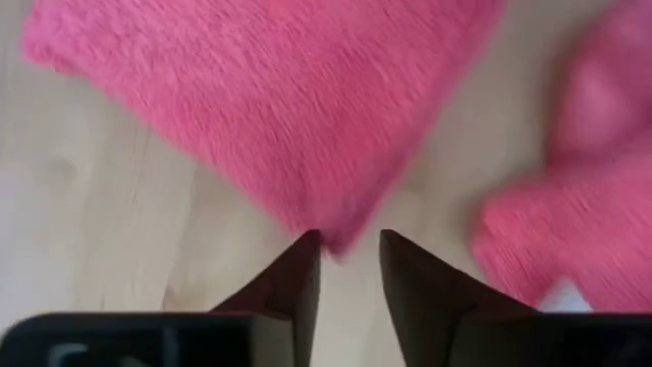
(1) What is the distance between the camera and the surface at x=586, y=122? Use inches.
Solution: 4.6 inches
(2) Is the surface at x=243, y=161 more distant from the camera than 8.5 inches?
Solution: nope
(3) Distance of the surface at x=456, y=199 from the lens? Use inches.
Solution: 5.3 inches
(4) From the camera's point of view, is the surface at x=55, y=53 more than 13 inches away?
Solution: nope
(5) Work out how far the surface at x=436, y=212 is from the camera's viewpoint. Use inches.
Solution: 5.3 inches
(6) How far is it from the surface at x=586, y=122 over to the surface at x=437, y=92? Use inches.
Solution: 2.1 inches
(7) I'd like the distance from the camera to the surface at x=327, y=335. Use inches.
Solution: 5.8 inches
